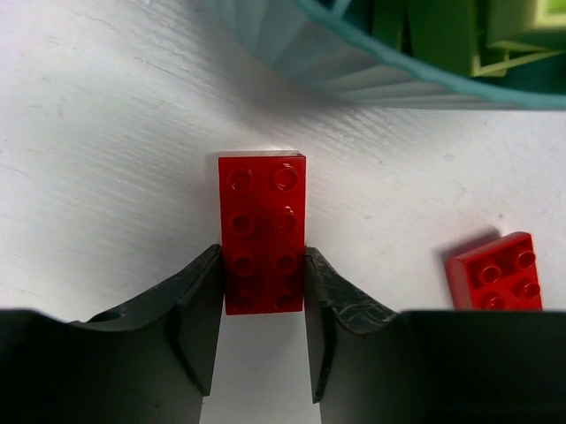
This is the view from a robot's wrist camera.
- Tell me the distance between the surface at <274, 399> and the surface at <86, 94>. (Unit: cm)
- 16.2 cm
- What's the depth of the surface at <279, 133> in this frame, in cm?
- 13.9 cm
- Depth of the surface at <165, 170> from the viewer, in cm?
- 13.8 cm
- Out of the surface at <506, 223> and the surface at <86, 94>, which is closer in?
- the surface at <86, 94>
